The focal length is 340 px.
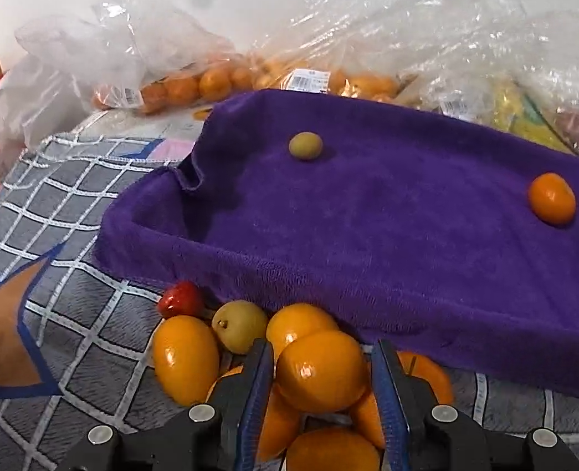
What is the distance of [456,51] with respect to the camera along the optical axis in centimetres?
29.1

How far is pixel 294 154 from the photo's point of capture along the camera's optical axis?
26.7 centimetres

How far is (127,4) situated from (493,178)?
38.0cm

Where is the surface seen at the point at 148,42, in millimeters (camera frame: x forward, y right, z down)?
(297, -152, -204)

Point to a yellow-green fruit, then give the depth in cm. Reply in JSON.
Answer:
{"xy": [240, 326], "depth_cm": 15.0}

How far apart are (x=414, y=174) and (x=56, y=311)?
27.5cm

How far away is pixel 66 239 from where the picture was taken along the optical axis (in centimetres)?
22.9

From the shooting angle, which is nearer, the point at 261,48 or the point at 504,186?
the point at 504,186

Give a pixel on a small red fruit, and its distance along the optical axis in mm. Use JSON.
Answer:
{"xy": [179, 299], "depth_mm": 164}

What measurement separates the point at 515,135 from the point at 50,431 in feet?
1.304

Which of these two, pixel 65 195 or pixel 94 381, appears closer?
pixel 94 381

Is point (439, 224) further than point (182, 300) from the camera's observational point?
Yes

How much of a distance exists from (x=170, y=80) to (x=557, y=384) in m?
0.460

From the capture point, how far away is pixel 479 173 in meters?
0.255

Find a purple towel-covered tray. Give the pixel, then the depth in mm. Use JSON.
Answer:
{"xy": [370, 246], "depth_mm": 204}

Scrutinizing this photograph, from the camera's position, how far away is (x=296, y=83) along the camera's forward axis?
0.347m

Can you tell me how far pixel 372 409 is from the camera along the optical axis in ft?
0.366

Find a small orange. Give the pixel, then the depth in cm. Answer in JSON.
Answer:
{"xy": [552, 198], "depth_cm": 20.0}

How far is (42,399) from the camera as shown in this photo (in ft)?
0.443

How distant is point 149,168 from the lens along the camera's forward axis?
0.288 meters

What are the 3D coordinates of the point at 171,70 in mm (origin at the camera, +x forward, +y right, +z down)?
(325, -130, -179)

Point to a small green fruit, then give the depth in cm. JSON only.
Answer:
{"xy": [305, 146], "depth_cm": 26.1}
